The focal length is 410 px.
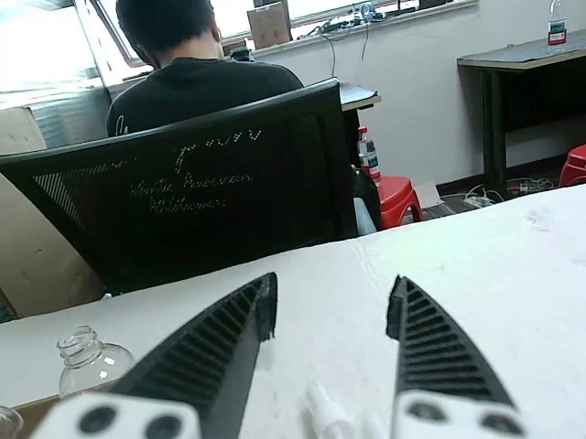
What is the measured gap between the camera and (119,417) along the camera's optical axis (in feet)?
0.24

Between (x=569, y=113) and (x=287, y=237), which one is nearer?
(x=287, y=237)

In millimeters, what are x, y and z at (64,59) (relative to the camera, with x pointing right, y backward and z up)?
(-1115, -1950, 754)

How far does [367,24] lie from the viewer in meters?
2.19

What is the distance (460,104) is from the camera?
242.3 cm

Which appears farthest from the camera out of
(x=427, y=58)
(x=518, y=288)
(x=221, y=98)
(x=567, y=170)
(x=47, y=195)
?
(x=427, y=58)

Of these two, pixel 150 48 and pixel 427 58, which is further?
pixel 427 58

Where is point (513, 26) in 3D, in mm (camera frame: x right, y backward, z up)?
(1170, -2283, 1069)

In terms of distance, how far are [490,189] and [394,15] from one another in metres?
1.16

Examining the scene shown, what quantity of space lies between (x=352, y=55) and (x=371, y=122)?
382 mm

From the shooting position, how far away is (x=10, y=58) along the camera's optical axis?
5.082ft

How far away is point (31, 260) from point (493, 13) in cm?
245.9

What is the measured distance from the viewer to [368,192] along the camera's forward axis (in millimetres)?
1197

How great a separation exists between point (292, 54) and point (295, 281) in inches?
79.70

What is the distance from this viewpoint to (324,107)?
20.33 inches

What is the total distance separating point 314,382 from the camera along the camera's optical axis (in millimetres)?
308

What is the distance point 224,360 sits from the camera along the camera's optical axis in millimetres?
96

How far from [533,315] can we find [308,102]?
0.33m

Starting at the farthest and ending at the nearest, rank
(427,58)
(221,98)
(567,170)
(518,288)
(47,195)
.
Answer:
(427,58) → (567,170) → (221,98) → (47,195) → (518,288)

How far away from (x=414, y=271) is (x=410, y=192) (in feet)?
4.21

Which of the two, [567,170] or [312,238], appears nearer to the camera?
[312,238]

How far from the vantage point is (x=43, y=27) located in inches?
71.90

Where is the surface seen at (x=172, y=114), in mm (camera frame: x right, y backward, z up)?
(-250, -805, 204)
